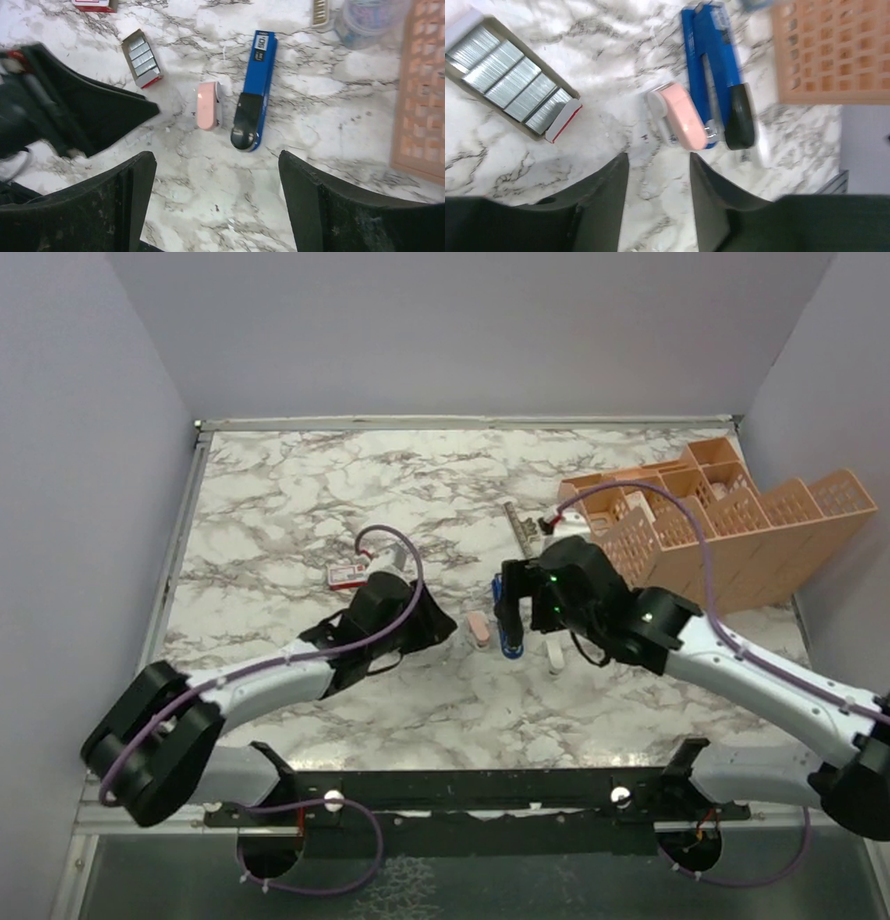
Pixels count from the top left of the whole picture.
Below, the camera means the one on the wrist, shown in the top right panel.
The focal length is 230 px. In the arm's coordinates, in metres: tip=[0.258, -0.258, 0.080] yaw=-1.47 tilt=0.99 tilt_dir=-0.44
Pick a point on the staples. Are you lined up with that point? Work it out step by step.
Staples: pixel (508, 84)
Spot straight below the gripper: (615, 145)
Offset right in the picture ≈ -0.077 m
Offset up in the picture ≈ 0.048 m
Picture right, in the arm's axes = (cos(yaw), sin(yaw)) = (cos(-1.47), sin(-1.47)) = (0.101, -0.995)
Picture up, in the arm's axes = (-sin(yaw), cos(yaw)) = (0.995, 0.101)
Move = offset right × picture right + offset up × picture up = -0.077 × (0.101, -0.995) + 0.048 × (0.995, 0.101) = (0.040, 0.081) m
Goal = tip + move = (0.258, -0.258) + (0.040, 0.081) = (0.298, -0.177) m
Length of the move = √(0.040² + 0.081²) = 0.090 m
Lined up (within 0.02 m)? 0.090 ≥ 0.02, so no
